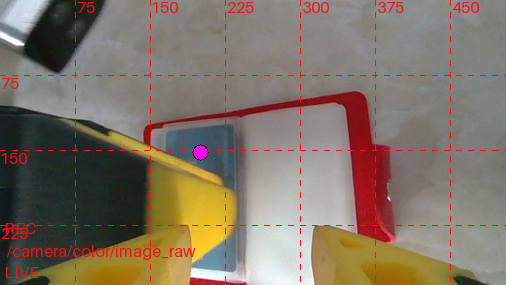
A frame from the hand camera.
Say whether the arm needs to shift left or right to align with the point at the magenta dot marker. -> I'd say left.
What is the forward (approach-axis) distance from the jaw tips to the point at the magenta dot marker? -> About 11.2 cm, forward only.
